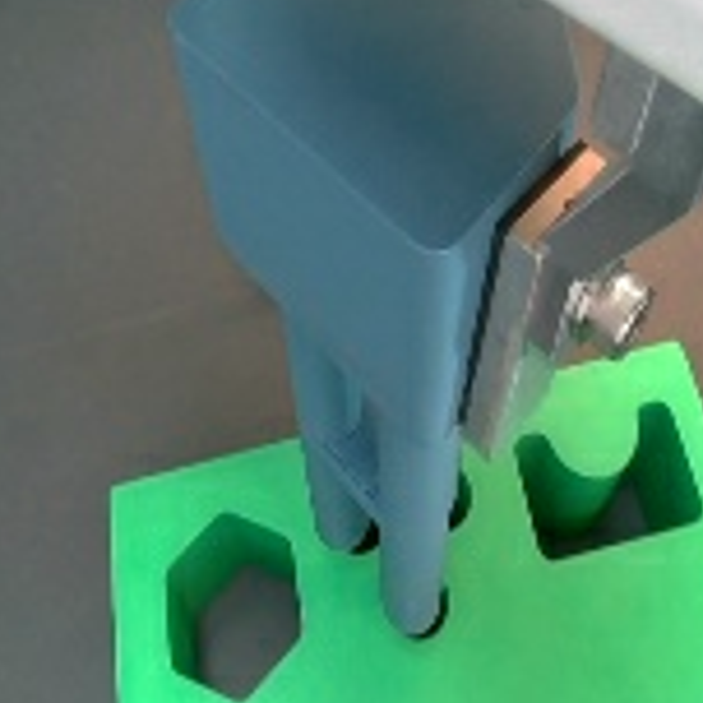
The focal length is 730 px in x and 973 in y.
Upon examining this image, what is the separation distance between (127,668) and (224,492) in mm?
59

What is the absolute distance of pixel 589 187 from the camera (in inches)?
4.38

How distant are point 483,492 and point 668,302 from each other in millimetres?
146

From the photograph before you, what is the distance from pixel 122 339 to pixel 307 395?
0.200 meters

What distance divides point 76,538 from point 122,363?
70mm

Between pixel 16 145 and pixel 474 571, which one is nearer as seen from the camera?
pixel 474 571

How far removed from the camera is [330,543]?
0.249 meters

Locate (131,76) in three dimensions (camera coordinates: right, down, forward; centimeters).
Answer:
(-13.0, -12.1, 42.9)

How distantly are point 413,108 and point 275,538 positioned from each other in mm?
180

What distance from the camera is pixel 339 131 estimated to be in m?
0.118

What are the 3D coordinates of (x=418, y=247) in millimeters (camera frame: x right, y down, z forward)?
(10, -12, 112)

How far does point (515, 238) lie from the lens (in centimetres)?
11.3

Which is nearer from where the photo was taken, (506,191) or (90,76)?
(506,191)

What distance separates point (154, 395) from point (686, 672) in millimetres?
242

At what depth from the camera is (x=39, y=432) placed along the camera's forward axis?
13.44 inches

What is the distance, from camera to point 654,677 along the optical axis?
0.243 metres

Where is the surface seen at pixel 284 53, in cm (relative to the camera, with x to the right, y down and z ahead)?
(-1.2, -3.8, 12.6)

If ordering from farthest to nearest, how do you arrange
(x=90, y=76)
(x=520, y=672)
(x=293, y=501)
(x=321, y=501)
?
(x=90, y=76) → (x=293, y=501) → (x=520, y=672) → (x=321, y=501)

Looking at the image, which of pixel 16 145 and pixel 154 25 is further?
pixel 154 25

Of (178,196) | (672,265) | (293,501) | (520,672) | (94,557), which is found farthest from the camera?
(178,196)

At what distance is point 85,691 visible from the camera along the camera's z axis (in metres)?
0.294

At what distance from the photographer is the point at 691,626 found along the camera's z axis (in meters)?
0.250

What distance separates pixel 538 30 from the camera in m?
0.125
